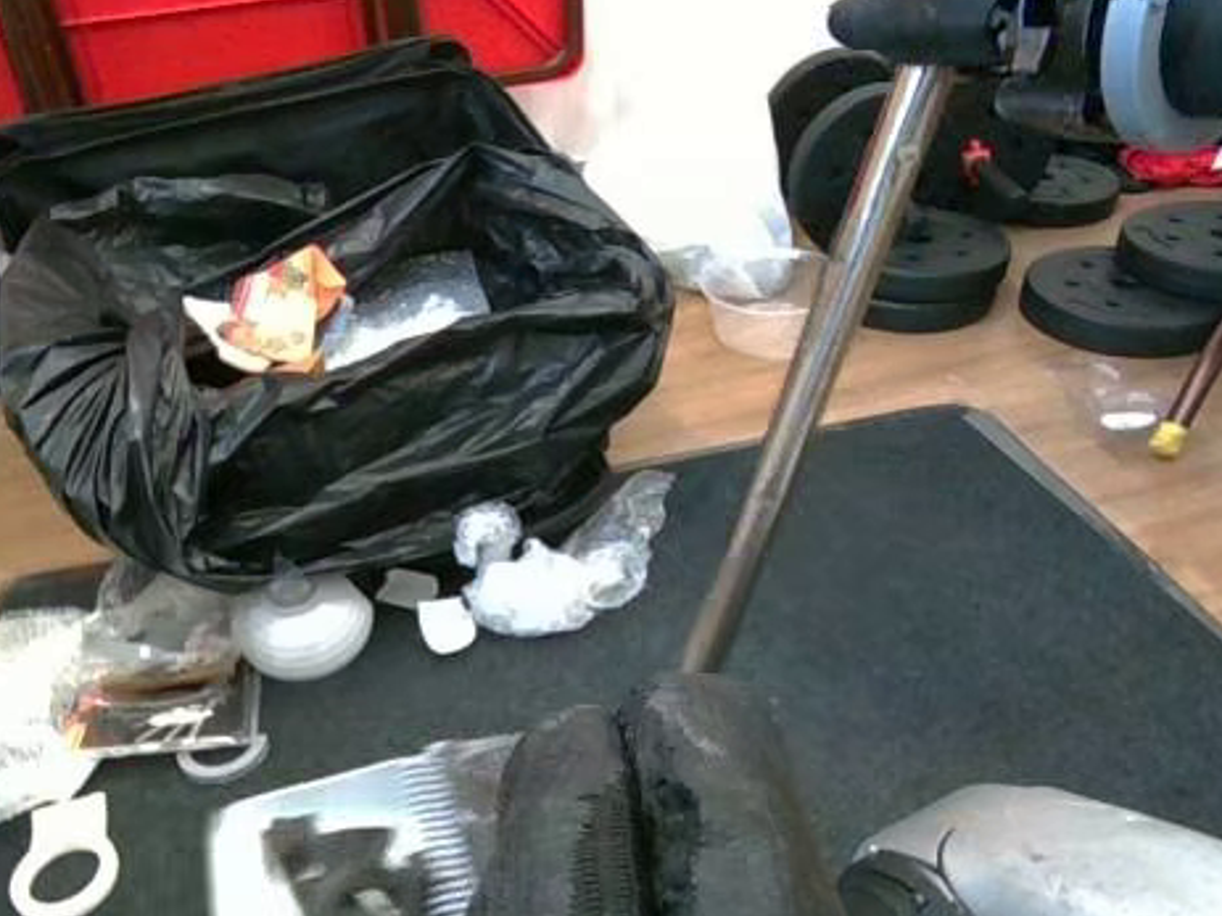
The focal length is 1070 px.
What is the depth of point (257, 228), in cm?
96.9
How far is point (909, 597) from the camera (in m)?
0.870
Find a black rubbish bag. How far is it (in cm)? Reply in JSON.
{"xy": [336, 471], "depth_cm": 79.9}
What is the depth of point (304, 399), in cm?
76.4
